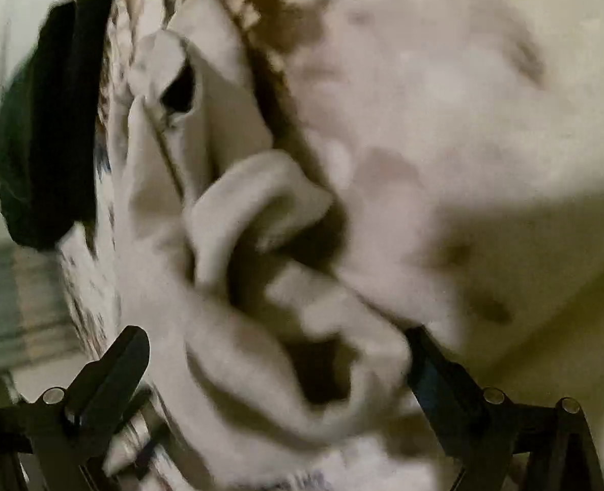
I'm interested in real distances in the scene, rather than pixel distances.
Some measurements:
1. Find the distance between pixel (211, 88) and pixel (93, 413). No need to be exact.
0.14 meters
2. Find the distance between pixel (92, 178) and pixel (469, 31). No need to be exact.
0.58 meters
3. Find the distance between pixel (335, 206) and pixel (294, 415). No need to be exact.
0.08 meters
4. Is the camera more than 0.3 meters away from pixel (335, 206)?
no
5. How much further from the lens than pixel (94, 442) is pixel (294, 415)? No need to be exact.
0.04 meters
6. How far is pixel (92, 178) from where the picture was taken? No need to be exact.
0.46 meters
